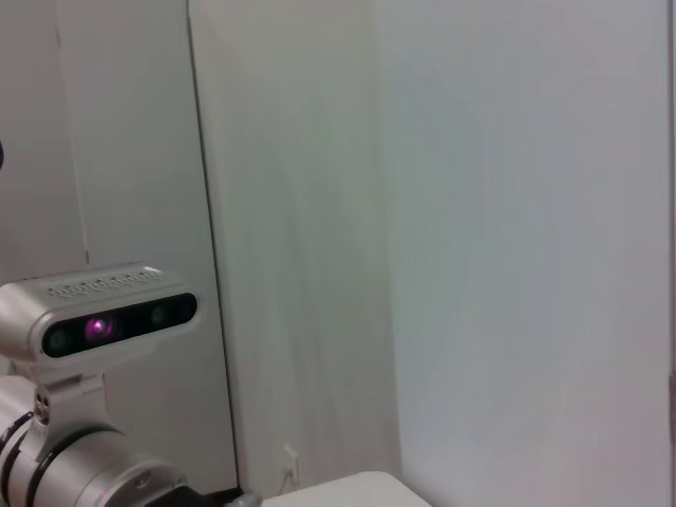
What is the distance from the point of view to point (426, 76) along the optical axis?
66.2cm

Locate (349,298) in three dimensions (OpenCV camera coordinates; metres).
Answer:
(0.008, 0.087, 1.301)

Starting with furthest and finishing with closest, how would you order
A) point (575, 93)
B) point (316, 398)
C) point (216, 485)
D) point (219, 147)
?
1. point (216, 485)
2. point (219, 147)
3. point (316, 398)
4. point (575, 93)

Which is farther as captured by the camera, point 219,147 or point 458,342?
point 219,147

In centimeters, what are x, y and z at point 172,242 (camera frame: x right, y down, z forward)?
(-57.0, -4.4, 211.6)

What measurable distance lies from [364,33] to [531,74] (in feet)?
2.141

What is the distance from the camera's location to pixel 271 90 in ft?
5.045

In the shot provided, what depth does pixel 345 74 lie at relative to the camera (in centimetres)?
120.4

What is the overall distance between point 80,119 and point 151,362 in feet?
2.707

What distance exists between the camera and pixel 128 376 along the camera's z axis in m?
2.188

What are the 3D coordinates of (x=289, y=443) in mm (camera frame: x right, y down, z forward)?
(-151, 512, 1752)

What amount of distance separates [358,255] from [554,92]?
75.4 cm

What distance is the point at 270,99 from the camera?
60.83 inches

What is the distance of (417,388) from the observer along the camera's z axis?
760 mm

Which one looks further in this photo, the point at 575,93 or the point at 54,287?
the point at 575,93

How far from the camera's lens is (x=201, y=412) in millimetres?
2266

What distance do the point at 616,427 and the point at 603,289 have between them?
0.107 meters

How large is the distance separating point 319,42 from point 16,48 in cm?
110.9

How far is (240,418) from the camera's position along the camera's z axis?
7.128ft

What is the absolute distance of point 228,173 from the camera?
1.908 metres

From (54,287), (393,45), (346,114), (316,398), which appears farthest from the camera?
(316,398)

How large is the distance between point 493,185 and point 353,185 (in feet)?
2.140

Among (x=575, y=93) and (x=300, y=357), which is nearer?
(x=575, y=93)
